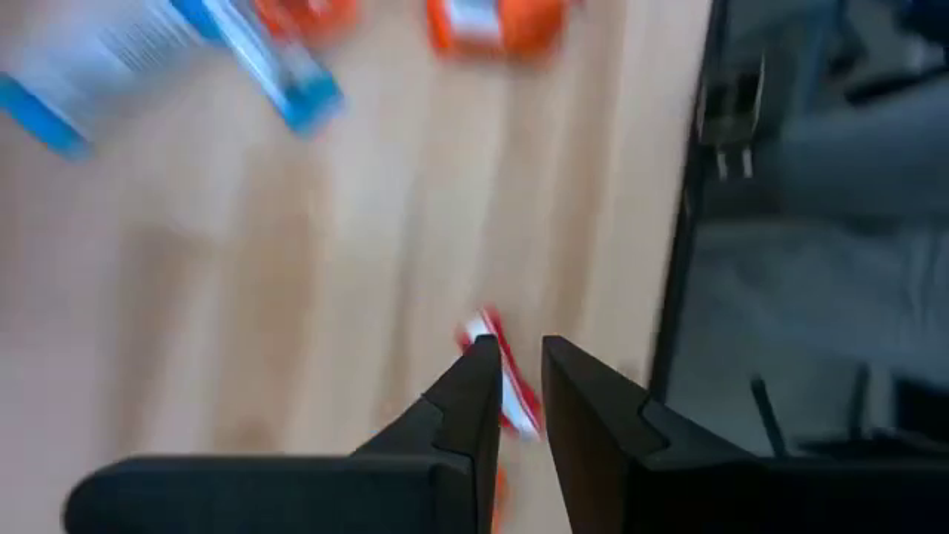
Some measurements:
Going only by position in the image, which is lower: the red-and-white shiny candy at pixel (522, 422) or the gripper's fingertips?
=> The red-and-white shiny candy at pixel (522, 422).
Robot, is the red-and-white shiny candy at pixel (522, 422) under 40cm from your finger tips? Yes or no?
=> Yes.
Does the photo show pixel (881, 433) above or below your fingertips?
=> Below.
